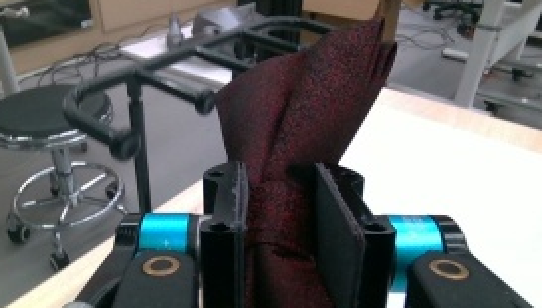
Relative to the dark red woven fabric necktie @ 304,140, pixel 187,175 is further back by 58.2 inches.
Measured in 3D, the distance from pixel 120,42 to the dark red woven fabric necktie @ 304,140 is 113.1 inches.
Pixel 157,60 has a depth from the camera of 8.9 inches.
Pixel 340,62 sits 4.9 inches from the camera.
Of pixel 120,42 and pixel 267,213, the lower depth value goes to pixel 267,213.
